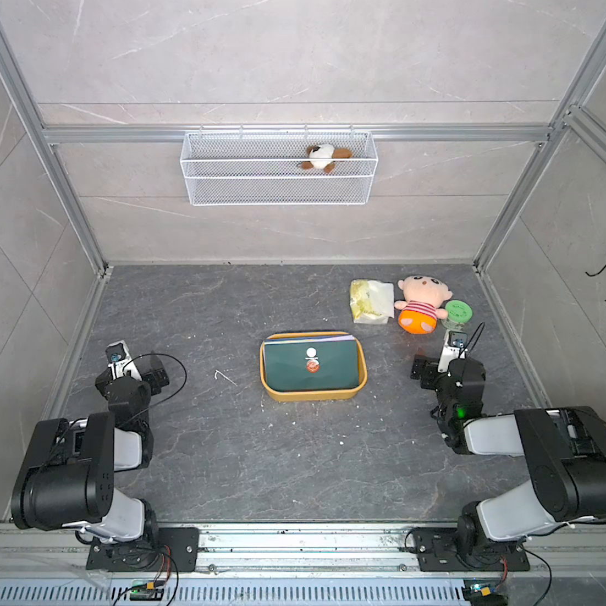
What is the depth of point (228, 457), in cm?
86.2
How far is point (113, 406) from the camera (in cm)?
68.9
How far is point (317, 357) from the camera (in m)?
0.945
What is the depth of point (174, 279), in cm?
119.7
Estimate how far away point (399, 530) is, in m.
0.792
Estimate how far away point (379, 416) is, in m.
0.921
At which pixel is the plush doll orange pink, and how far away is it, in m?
(420, 310), 1.043 m
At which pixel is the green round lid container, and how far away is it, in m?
(459, 313), 1.049 m
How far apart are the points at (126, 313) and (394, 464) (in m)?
0.781
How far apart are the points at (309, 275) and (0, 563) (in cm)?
94.9
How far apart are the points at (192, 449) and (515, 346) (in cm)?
89.1
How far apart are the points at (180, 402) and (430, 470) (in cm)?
57.1
